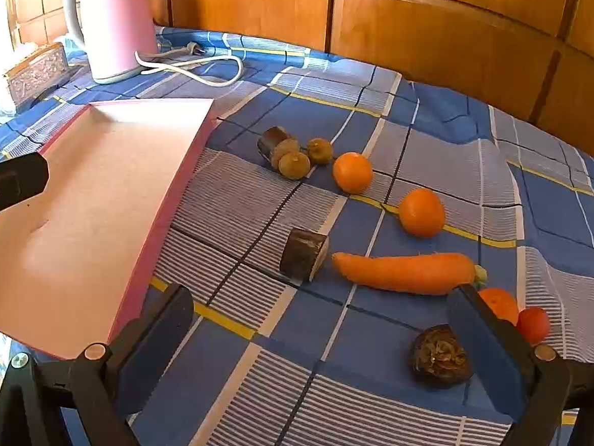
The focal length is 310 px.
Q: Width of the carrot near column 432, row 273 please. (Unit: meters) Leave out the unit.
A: 0.024
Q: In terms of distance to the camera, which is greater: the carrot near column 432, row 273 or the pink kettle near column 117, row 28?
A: pink kettle
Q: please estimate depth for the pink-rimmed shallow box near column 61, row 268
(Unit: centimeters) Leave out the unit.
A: 17.5
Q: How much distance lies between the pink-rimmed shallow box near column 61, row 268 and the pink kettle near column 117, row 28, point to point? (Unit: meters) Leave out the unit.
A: 0.436
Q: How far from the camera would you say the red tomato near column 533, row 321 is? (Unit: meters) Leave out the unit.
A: 0.165
